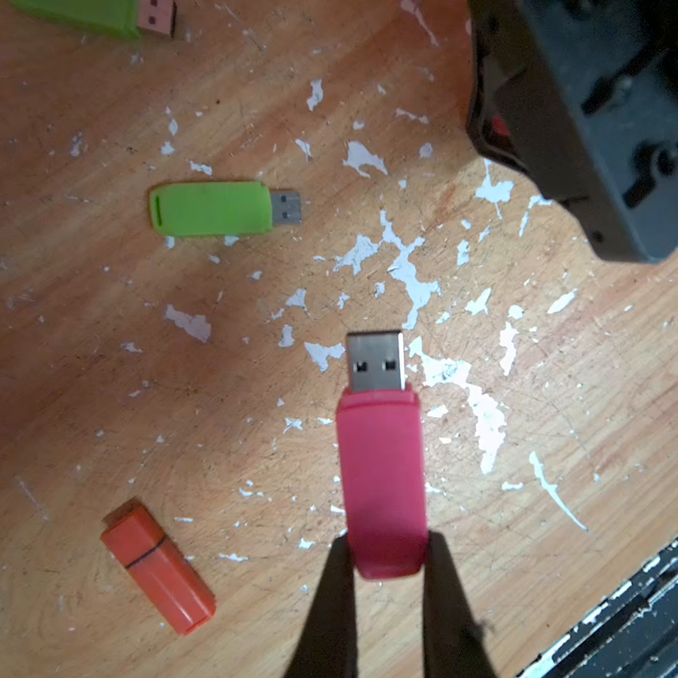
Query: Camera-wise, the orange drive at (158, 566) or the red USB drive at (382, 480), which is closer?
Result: The red USB drive.
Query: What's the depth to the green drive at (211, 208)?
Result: About 14.8 cm.
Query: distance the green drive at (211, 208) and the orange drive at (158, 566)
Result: About 13.9 cm.
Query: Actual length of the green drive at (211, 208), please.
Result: About 5.6 cm.
